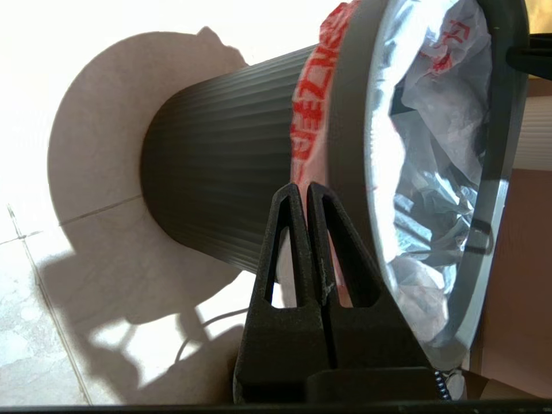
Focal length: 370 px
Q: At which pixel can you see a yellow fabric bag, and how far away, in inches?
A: This photo doesn't show any yellow fabric bag.
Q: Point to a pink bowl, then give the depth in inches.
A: The camera can't see the pink bowl from here.
